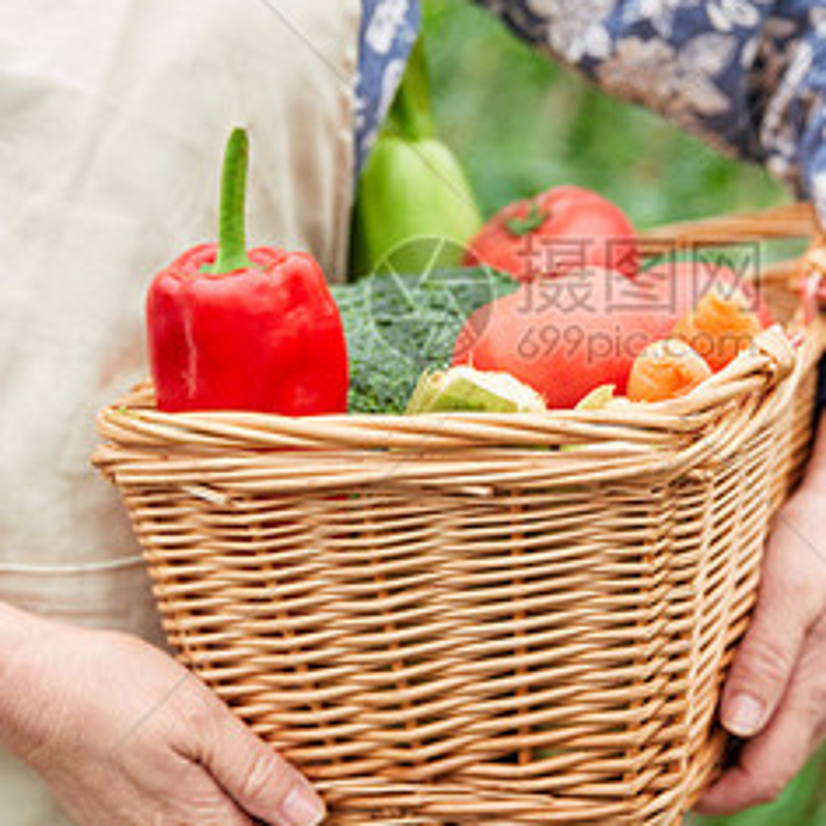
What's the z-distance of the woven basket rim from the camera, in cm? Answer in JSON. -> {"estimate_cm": 106.9}
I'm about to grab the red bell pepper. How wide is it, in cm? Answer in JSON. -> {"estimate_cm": 8.1}
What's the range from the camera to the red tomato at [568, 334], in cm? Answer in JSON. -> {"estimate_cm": 118.9}
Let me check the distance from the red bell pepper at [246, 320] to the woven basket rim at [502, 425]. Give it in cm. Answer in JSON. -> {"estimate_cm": 12.7}
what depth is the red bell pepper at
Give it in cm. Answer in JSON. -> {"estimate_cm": 112.1}
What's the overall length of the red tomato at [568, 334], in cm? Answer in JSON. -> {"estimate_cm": 9.9}
